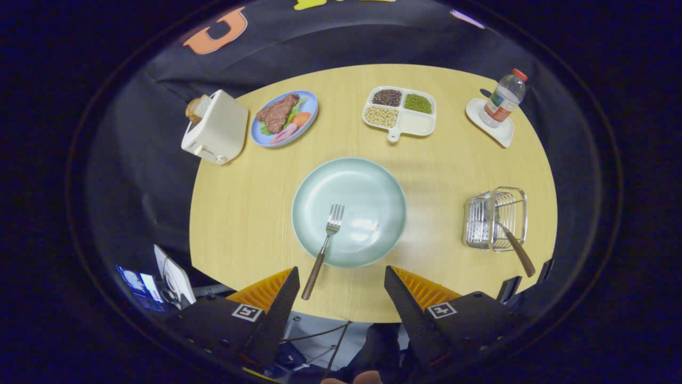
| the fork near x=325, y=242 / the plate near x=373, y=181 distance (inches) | 6 |
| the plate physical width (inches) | 8 |
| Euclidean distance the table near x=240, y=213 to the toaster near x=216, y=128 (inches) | 10 |
